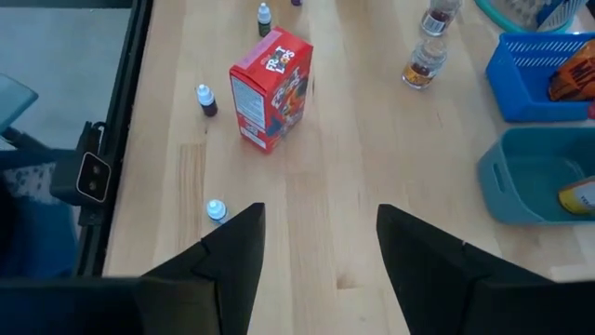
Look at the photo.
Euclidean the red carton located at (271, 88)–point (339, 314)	22.7 cm.
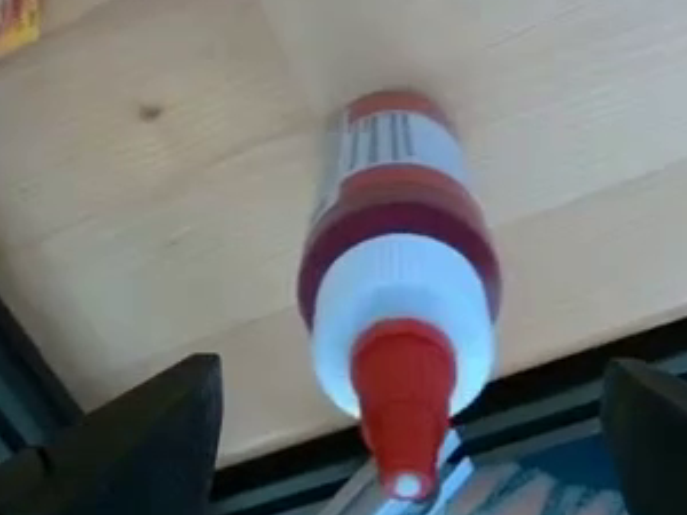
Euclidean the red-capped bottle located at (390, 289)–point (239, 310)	12.1 cm.
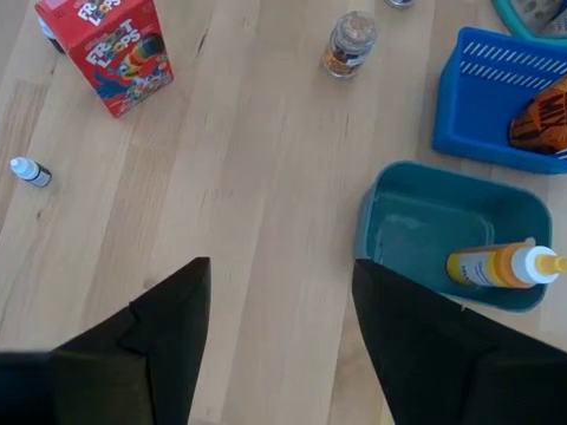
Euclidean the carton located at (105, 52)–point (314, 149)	20.7 cm.
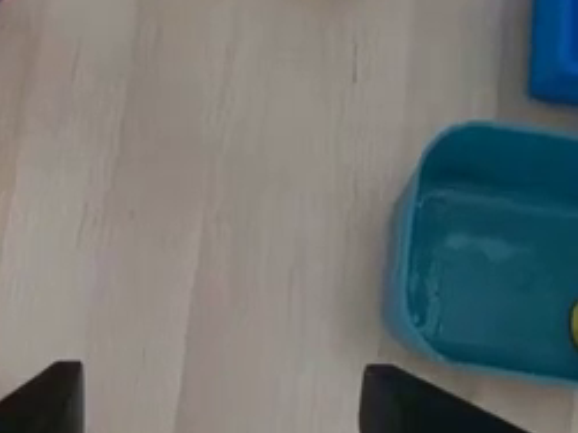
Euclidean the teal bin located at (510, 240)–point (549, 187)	3.0 cm.
